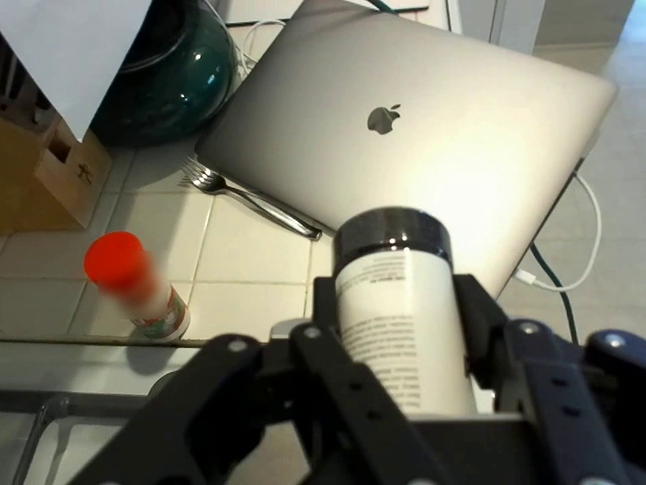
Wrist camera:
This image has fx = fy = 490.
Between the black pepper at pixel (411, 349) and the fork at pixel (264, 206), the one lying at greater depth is the fork.
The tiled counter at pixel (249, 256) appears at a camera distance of 489 mm.
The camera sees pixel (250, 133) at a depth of 548 mm.
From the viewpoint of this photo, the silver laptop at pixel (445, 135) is 482 mm away.
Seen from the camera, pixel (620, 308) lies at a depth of 1363 mm.
